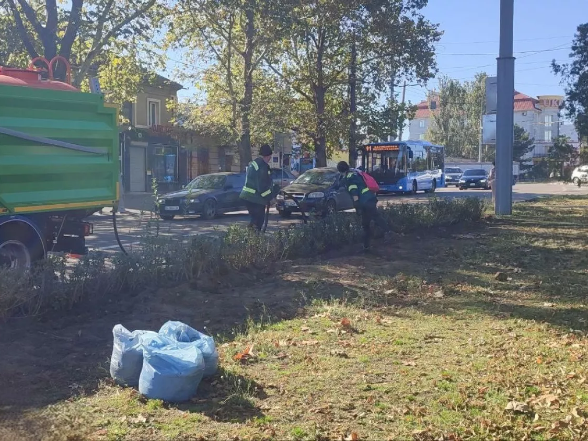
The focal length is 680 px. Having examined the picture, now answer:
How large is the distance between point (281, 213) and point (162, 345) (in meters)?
17.0

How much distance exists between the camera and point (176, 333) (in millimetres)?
5079

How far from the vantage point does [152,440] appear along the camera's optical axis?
3.89 metres

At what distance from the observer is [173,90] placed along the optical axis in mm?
40311

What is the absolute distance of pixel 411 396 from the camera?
15.4 feet

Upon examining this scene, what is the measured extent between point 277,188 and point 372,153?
25432mm

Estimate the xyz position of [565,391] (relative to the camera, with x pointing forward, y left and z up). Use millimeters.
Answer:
(4864, -1915, -1208)

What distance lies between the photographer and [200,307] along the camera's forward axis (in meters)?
7.47

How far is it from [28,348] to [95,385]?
3.91 feet

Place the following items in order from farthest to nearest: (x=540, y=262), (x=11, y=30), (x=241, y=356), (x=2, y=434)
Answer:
(x=11, y=30) > (x=540, y=262) > (x=241, y=356) > (x=2, y=434)

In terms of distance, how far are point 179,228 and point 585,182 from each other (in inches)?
480

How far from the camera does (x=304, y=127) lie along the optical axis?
1169 inches

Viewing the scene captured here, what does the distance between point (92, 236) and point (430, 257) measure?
7.88m

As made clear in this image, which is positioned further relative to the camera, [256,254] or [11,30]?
[11,30]

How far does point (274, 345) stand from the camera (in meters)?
5.95

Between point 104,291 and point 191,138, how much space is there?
1283 inches

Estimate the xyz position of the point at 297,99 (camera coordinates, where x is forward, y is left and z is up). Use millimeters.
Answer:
(30921, -161, 5535)

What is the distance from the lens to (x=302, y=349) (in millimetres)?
5867

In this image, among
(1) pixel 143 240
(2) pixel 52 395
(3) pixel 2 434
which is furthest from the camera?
(1) pixel 143 240

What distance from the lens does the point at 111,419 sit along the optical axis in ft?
13.8

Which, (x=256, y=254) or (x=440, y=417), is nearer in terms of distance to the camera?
(x=440, y=417)

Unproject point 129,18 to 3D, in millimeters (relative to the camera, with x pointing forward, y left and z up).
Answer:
(19919, 4862, 6001)

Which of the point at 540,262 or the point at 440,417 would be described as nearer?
the point at 440,417
